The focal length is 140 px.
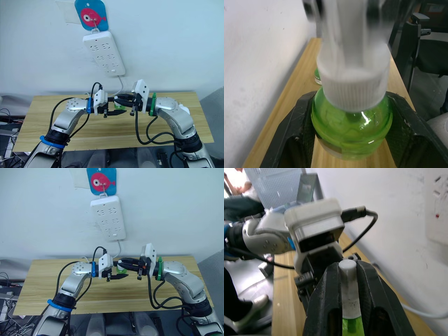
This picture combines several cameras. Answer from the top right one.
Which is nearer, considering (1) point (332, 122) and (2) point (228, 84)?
(1) point (332, 122)

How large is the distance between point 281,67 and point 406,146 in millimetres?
341

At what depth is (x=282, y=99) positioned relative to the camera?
0.307 metres

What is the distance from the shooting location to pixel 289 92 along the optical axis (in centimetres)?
32.3

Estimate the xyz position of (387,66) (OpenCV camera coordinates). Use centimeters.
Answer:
(2.1, -0.7, 5.6)

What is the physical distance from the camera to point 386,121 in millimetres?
66

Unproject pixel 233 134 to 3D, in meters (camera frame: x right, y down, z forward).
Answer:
(-0.166, 0.083, 0.219)

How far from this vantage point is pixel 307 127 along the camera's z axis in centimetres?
6.2

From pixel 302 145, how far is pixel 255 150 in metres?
0.222

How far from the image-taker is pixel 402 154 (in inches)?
2.43

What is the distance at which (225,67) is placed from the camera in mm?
193

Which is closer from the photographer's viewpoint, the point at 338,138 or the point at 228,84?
the point at 338,138

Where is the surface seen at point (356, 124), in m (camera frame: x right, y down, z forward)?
(0.009, 0.018, 0.062)

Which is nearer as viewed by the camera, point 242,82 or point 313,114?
point 313,114

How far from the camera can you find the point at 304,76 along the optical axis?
1.200 feet

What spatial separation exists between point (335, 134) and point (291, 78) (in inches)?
12.60

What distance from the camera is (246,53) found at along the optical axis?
0.227 meters

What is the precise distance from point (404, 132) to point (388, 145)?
1.9cm

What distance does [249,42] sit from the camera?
0.757ft

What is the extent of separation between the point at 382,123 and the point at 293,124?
4.1 centimetres

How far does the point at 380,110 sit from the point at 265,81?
0.284 m
